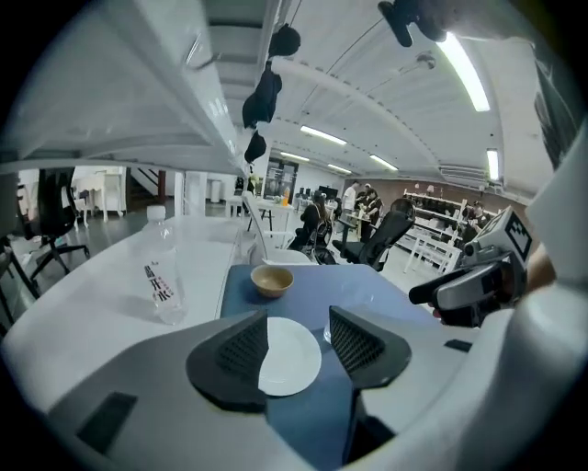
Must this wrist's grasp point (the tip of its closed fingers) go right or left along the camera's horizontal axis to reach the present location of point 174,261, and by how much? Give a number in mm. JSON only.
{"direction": "left", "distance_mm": 208}

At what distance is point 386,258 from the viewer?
1.347 metres

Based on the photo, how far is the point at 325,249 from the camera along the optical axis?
2.055 m

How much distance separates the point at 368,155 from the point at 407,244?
124.48 inches

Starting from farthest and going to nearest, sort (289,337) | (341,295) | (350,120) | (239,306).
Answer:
(350,120) → (341,295) → (239,306) → (289,337)

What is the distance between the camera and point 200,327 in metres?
0.066

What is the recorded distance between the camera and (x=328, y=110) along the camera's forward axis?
2.295 m

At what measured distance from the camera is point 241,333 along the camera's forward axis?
0.070 metres

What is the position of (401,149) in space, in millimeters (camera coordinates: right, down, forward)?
(2860, -2384, 2807)

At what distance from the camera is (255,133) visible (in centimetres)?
96.7

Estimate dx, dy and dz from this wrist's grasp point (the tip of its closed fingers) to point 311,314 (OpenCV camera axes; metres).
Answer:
(0.032, 0.135, 0.204)

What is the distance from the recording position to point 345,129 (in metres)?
2.868

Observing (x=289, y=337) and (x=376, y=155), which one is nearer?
(x=289, y=337)

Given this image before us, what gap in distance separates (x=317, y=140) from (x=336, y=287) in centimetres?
481.8

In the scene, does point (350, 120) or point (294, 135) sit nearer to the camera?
point (350, 120)

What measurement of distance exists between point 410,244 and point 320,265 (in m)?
4.526

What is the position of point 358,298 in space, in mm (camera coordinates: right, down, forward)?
(199, 193, 396)

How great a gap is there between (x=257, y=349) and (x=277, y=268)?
1.051ft

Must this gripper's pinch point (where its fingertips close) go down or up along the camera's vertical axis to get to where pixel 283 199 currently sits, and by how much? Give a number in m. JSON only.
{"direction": "up", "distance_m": 0.533}

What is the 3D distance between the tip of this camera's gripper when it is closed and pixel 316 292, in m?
0.311

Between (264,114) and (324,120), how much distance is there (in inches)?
136.08

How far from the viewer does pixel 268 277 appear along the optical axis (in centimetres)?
39.5

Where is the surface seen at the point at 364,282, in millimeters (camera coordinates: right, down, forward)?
(265, 175, 490)

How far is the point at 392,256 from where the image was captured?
3.116 meters

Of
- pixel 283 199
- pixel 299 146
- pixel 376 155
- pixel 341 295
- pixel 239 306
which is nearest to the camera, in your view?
pixel 239 306

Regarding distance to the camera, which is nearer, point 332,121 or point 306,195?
point 332,121

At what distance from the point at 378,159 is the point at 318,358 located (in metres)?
4.847
